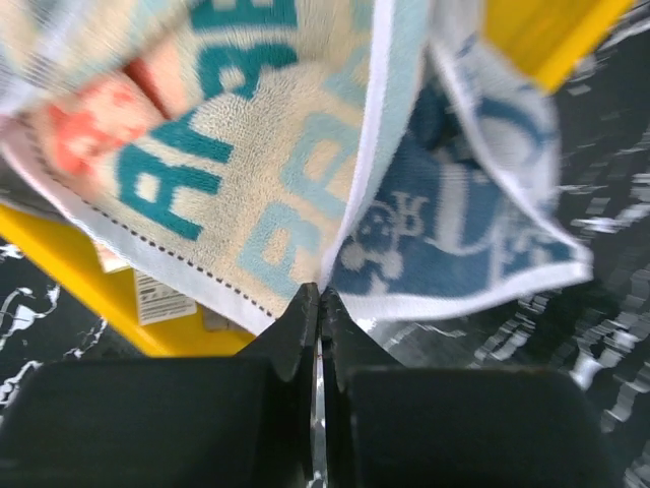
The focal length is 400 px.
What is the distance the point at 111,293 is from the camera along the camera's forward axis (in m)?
0.211

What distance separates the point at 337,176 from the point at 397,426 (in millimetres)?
131

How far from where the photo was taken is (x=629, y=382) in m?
0.267

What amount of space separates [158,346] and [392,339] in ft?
0.483

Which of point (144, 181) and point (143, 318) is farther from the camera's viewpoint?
point (143, 318)

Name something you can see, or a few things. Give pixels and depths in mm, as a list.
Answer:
- beige teal-lettered towel [234,154]: 156 mm

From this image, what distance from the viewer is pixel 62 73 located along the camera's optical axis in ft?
0.488

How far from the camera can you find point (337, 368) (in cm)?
7.5

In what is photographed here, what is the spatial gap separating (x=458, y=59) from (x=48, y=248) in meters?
0.222

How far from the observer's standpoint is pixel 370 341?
0.305 feet

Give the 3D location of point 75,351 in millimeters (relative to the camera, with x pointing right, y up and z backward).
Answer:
(-180, -74, -281)

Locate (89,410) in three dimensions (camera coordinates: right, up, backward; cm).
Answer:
(-1.9, -1.3, -3.2)

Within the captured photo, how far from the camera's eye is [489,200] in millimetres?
187

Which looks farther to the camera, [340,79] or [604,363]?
[604,363]

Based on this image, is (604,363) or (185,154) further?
(604,363)

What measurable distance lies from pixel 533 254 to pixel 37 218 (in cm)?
27.6

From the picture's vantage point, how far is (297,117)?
15.3 cm

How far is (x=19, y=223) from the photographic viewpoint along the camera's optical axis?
0.679 feet
